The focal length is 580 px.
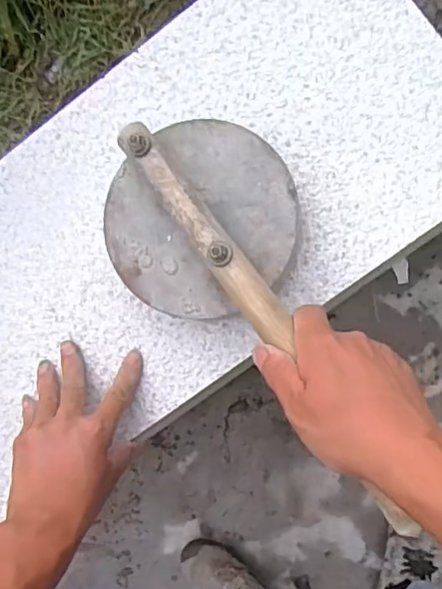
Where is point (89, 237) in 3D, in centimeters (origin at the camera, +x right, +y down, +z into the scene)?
(-11.4, -4.9, 51.0)

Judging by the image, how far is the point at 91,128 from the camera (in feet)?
1.69

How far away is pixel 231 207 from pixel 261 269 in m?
0.05

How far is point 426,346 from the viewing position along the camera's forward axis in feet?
3.36

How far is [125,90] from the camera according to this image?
0.51 meters

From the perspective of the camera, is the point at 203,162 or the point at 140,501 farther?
the point at 140,501

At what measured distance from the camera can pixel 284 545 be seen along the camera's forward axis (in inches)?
40.71

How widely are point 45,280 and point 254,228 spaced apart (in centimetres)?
19.7

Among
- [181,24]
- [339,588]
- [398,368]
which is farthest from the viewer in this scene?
[339,588]

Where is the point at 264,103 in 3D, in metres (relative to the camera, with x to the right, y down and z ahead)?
(0.037, -0.161, 0.496)

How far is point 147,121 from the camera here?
505mm

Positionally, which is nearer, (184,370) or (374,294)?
(184,370)

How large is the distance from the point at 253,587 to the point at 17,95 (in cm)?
118.1

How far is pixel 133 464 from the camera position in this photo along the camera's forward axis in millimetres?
1078

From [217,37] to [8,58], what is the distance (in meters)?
1.07

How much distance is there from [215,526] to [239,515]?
52mm

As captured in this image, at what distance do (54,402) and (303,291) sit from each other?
0.728 feet

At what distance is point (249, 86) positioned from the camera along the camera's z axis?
499 mm

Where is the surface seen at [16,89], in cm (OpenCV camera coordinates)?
(-47.6, -47.5, 138.5)

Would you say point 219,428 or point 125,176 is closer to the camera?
point 125,176

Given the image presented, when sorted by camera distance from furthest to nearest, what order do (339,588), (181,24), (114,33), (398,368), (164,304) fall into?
(114,33) > (339,588) > (181,24) > (164,304) > (398,368)

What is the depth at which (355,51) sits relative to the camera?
0.49 metres

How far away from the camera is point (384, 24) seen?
484 mm
